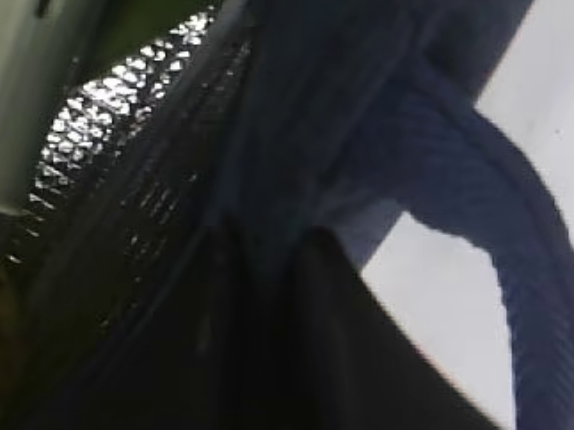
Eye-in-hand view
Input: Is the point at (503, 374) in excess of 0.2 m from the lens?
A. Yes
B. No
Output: A
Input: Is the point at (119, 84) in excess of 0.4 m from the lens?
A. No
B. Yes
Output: A
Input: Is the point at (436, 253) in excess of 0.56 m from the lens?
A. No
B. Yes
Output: A
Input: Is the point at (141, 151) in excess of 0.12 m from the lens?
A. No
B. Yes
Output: B
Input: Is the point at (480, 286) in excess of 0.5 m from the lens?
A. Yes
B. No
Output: B
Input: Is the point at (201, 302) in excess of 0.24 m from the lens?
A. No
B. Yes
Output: A
